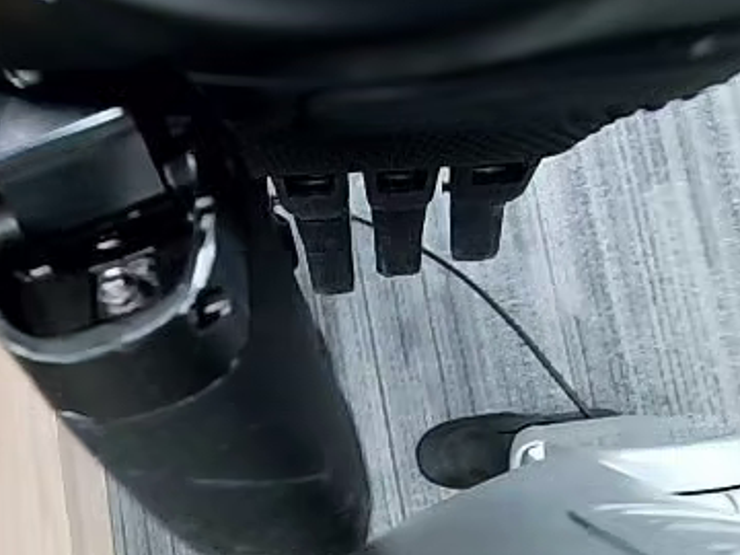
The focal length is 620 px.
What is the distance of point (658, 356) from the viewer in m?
0.54

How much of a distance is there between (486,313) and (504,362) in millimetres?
48

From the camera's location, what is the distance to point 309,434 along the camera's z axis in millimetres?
71

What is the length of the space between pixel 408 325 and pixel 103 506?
0.35 metres

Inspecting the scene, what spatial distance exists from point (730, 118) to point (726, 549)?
1.729 ft

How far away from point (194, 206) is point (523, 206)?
563 millimetres

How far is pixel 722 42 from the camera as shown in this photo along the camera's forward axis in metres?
0.05

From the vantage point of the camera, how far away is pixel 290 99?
0.05 meters

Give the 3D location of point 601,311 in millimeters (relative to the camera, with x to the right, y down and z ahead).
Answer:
(201, 31, 560)

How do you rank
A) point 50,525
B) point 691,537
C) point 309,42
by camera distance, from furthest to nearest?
1. point 50,525
2. point 691,537
3. point 309,42

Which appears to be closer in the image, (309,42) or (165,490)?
(309,42)

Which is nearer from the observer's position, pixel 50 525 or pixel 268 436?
pixel 268 436

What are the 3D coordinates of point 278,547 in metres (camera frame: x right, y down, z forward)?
(-0.013, 0.039, 0.086)

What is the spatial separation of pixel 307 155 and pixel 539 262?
1.766ft

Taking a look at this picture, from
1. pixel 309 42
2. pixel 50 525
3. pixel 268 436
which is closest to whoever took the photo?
pixel 309 42

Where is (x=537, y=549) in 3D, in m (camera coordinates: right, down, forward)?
(0.035, 0.057, 0.128)

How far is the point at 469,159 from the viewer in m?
0.07

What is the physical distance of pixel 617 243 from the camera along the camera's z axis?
56.9 centimetres

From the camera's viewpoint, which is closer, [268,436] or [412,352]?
[268,436]

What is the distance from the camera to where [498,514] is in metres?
0.16

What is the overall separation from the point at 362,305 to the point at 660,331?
0.26 m

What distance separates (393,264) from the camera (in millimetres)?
140

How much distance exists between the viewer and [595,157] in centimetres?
58.3
